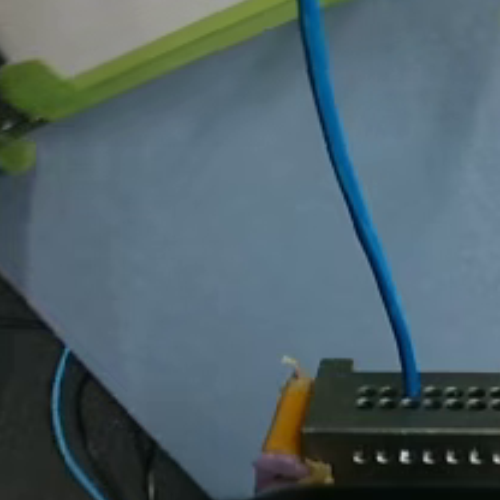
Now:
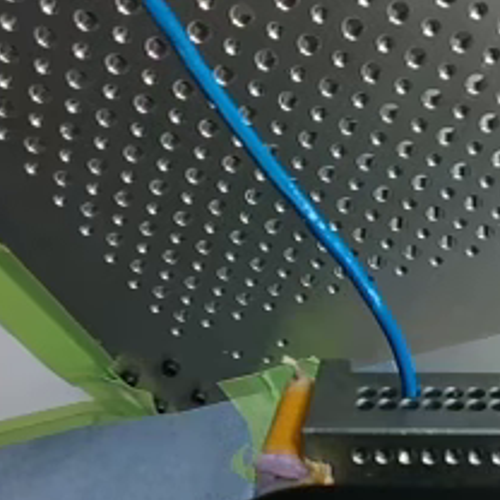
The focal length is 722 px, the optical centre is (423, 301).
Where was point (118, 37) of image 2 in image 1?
out of view
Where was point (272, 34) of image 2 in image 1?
out of view
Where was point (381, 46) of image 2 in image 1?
out of view
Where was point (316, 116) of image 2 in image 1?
out of view
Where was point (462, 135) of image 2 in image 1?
out of view
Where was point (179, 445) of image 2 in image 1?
[408, 56]
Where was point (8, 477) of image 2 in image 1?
[239, 101]
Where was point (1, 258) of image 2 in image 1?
out of view
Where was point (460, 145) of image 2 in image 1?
out of view
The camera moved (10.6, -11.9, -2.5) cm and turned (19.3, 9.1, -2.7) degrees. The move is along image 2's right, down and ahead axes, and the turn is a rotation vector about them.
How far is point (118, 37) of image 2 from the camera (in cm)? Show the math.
Match in image 1: out of view, so can't triangulate
Estimated depth ≈ 29.8 cm
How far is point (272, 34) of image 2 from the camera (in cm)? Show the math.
Match in image 1: out of view, so can't triangulate
Estimated depth ≈ 29.8 cm
